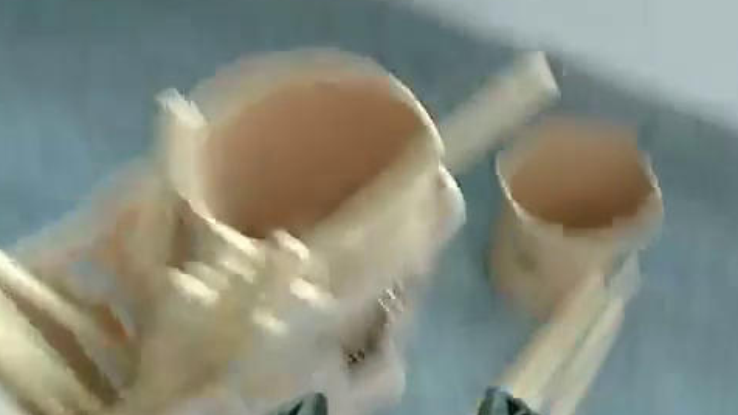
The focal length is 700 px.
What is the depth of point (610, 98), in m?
0.477
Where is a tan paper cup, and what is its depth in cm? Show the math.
Pixel: (583, 208)
Opposite edges: (490, 255), (640, 151)
Size in pixels = sqrt((640 - 490)^2 + (255 - 151)^2) = 183 px
True size: about 9.2 cm
Distance = focal length * true size / size in pixels = 700 * 9.2 / 183 = 35.2 cm
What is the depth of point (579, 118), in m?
0.463
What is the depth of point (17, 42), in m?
0.463
